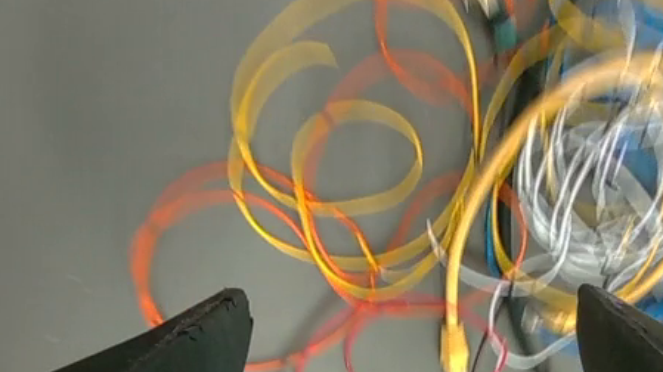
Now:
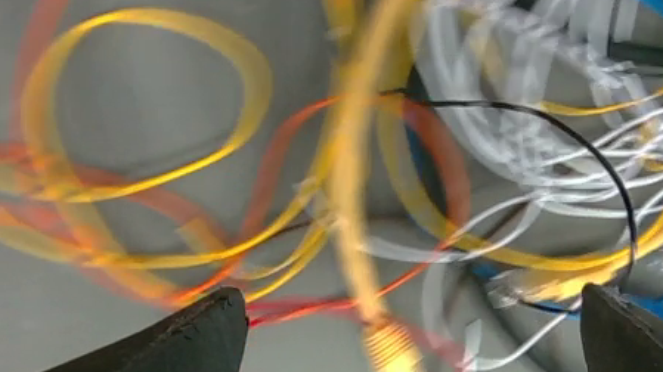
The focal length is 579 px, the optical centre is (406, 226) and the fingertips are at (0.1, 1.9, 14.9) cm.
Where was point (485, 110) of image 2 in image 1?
[543, 201]
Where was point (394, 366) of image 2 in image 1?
[456, 358]
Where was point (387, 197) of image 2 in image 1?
[477, 242]
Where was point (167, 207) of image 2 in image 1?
[348, 224]
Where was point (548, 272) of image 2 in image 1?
[558, 308]
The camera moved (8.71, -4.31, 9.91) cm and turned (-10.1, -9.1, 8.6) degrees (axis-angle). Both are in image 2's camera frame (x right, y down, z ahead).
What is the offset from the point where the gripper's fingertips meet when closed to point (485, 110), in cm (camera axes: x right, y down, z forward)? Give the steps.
Same point in image 1: (543, 201)
Lens distortion: small
Without the rotation = (543, 201) rotated by (10.1, 9.1, -8.6) degrees = (636, 63)
Shift in x = 636 - 485 = 151 px
Pixels from centre = 636 - 406 = 230 px
Depth = (focal length × move right - pixels from centre × move ahead) / shift = (579 × 8.71 - 230 × 9.91) / 151 = (5043.09 - 2279.3) / 151 = 2763.79 / 151 = 18.3 cm
Right of the camera = (x - centre x) × depth / focal length = (485 - 406) × 18.3 / 579 = 2.5 cm
Down from the camera = (y - centre y) × depth / focal length = (110 - 226) × 18.3 / 579 = -3.7 cm
From the fingertips = (right, down, depth) - fingertips = (2.5, -3.7, 18.3) - (0.1, 1.9, 14.9) = (2.4, -5.6, 3.4) cm
Between the fingers? no
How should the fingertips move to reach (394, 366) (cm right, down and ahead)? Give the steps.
Same point in image 1: (456, 358)
Lens distortion: small
Without the rotation = (456, 358) rotated by (10.1, 9.1, -8.6) degrees = (560, 240)
Shift in x = 560 - 394 = 166 px
Pixels from centre = 560 - 406 = 154 px
Depth = (focal length × move right - pixels from centre × move ahead) / shift = (579 × 8.71 - 154 × 9.91) / 166 = (5043.09 - 1526.14) / 166 = 3516.95 / 166 = 21.2 cm
Right of the camera = (x - centre x) × depth / focal length = (394 - 406) × 21.2 / 579 = -0.4 cm
Down from the camera = (y - centre y) × depth / focal length = (366 - 226) × 21.2 / 579 = 5.1 cm
From the fingertips = (right, down, depth) - fingertips = (-0.4, 5.1, 21.2) - (0.1, 1.9, 14.9) = (-0.5, 3.2, 6.3) cm
Between the fingers? no
